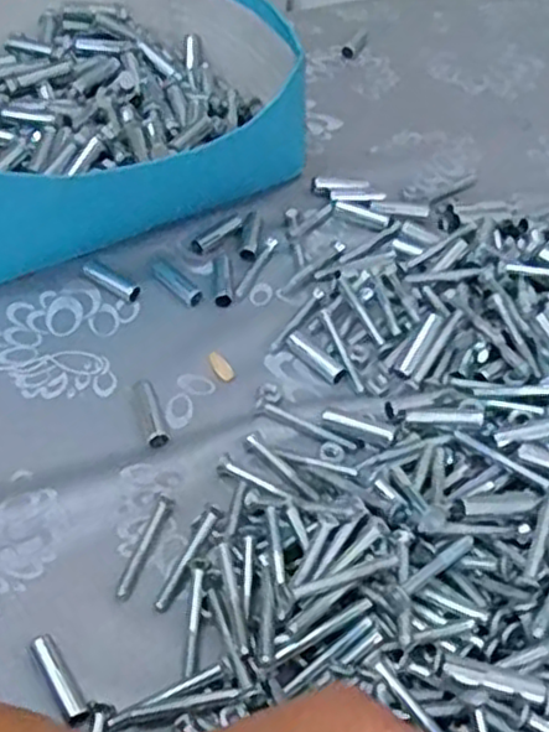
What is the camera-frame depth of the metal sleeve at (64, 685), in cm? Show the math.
Edge pixels: (35, 637), (82, 723)
True span across the view ≈ 4.1 cm
Span in pixels = sqrt((82 - 35)^2 + (723 - 637)^2) = 98 px
Focal length ≈ 850 px
Distance = focal length * true span / span in pixels = 850 * 4.1 / 98 = 35.6 cm
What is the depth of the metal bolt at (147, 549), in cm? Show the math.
Edge pixels: (169, 498), (117, 601)
True span across the view ≈ 5.5 cm
Span in pixels = sqrt((169 - 117)^2 + (601 - 498)^2) = 115 px
Distance = focal length * true span / span in pixels = 850 * 5.5 / 115 = 40.7 cm
